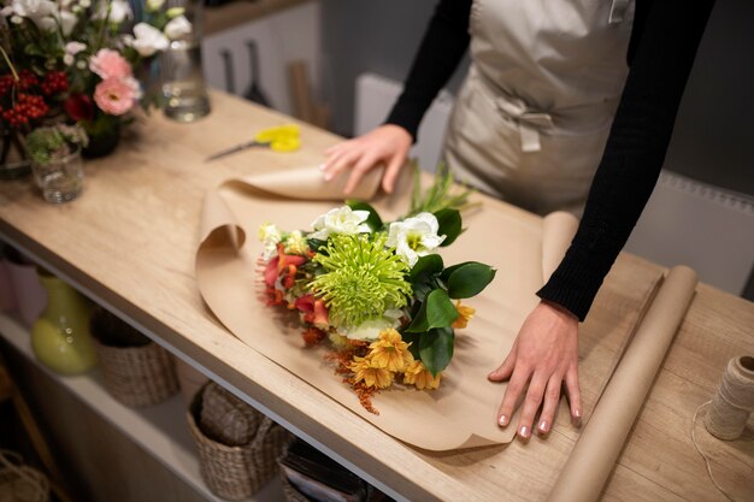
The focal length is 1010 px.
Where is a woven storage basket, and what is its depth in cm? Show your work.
Pixel: (237, 459)
Edge pixels: (196, 446), (277, 467)
Apparent span = √((277 - 196)² + (467 - 446)²) = 84 px
Real span ≈ 14.2 cm
Distance = focal length · real span / apparent span = 1010 · 14.2 / 84 = 170.7 cm
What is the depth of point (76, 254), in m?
1.677
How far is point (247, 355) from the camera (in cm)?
150.6
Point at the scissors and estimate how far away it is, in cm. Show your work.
Pixel: (267, 141)
Edge pixels: (205, 159), (300, 134)
Apparent span = √((300 - 205)² + (159 - 134)²) = 98 px
Real span ≈ 19.7 cm
Distance = focal length · real span / apparent span = 1010 · 19.7 / 98 = 203.0 cm
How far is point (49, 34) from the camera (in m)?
1.791
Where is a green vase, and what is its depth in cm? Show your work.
Pixel: (63, 330)
Edge pixels: (53, 276), (70, 373)
Apparent span = √((70 - 53)² + (373 - 276)²) = 98 px
Real span ≈ 18.8 cm
Distance = focal length · real span / apparent span = 1010 · 18.8 / 98 = 193.8 cm
